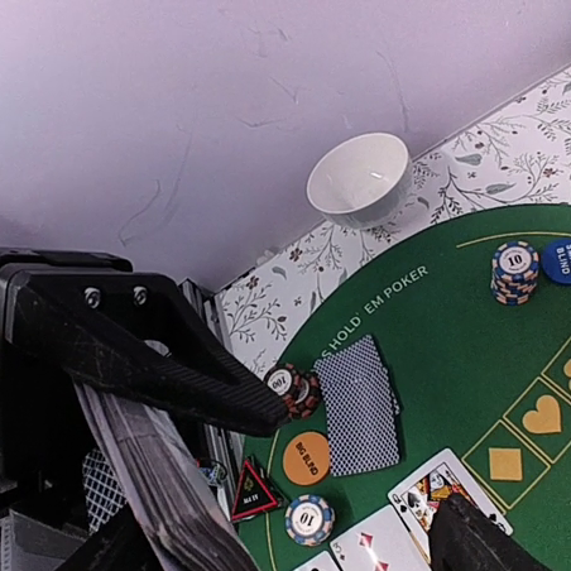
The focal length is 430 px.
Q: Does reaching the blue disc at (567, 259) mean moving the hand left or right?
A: Right!
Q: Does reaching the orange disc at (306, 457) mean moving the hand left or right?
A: Right!
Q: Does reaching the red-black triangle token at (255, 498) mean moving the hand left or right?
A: Left!
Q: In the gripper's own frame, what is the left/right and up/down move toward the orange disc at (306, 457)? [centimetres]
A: Aligning the claw with the orange disc at (306, 457) in gripper coordinates takes 1.3 centimetres to the right and 18.8 centimetres down.
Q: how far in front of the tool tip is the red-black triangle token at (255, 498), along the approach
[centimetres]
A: That'd be 18.5 centimetres.
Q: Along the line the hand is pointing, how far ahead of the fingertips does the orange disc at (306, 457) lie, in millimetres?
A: The orange disc at (306, 457): 203 millimetres.
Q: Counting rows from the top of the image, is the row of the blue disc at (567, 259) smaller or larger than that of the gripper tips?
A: The row number is smaller for the blue disc at (567, 259).
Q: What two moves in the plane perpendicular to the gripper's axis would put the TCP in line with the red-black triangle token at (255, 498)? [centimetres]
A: Move 3.1 centimetres to the left and 22.3 centimetres down.
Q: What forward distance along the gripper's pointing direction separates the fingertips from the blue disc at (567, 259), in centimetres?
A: 24.0 centimetres.
